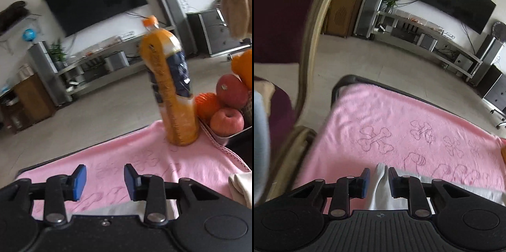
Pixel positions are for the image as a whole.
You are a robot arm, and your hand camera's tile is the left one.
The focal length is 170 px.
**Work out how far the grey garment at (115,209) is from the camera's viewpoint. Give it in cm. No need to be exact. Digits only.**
30

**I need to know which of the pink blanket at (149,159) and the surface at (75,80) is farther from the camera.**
surface at (75,80)

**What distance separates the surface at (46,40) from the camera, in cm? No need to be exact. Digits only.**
193

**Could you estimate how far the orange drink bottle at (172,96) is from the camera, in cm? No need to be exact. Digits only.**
32

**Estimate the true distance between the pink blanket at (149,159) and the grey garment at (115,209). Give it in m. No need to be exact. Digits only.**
0.14

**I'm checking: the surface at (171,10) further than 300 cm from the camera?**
no

